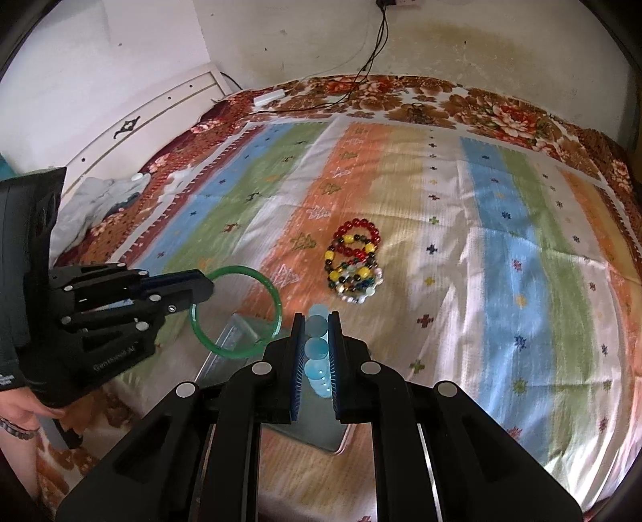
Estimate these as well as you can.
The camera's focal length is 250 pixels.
Looking at this photo, what's the depth of the spot at pixel (x=428, y=396) in centimeters? A rough figure will do. Answer: 7 cm
Ranking the spot at pixel (x=412, y=227) and the spot at pixel (x=246, y=60) by distance from the camera, which comes out farther? Answer: the spot at pixel (x=246, y=60)
What's nearer the camera in this picture, the spot at pixel (x=207, y=241) or the spot at pixel (x=469, y=226)? Answer: the spot at pixel (x=469, y=226)
Tell me how far into the scene the spot at pixel (x=487, y=149) sits, measured from the camera. I need it in centimeters. A rough figure will do. Answer: 49 cm
If you measured straight from the spot at pixel (x=469, y=226) to the spot at pixel (x=487, y=149) with a ruler, what would you get in centimeters? A rough figure will do. Answer: 36 cm
How far into the scene is the spot at pixel (x=261, y=308), counting from the camera in centimeters? A rough figure will do. Answer: 31 cm
The spot at pixel (x=207, y=241) is how far from the spot at pixel (x=261, y=308) in centimeters? A rough figure will do. Answer: 18 cm
